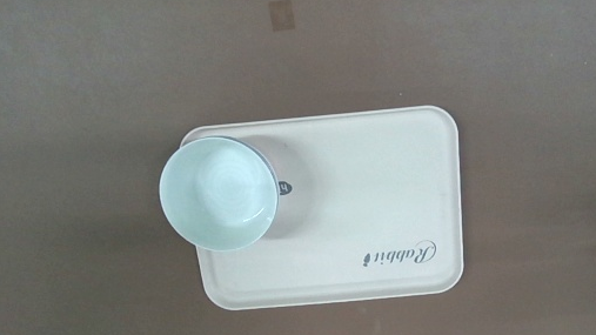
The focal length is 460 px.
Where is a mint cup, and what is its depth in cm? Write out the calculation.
Location: (218, 185)
Edges: (160, 193), (278, 193)
Apparent size = 278 − 160 = 118 px
Physical size ≈ 11.7 cm
Distance from the camera = focal length × physical size / apparent size = 460 × 11.7 / 118 = 45.6 cm
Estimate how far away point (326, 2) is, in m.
0.470
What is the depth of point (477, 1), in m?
0.470
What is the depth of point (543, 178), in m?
0.515
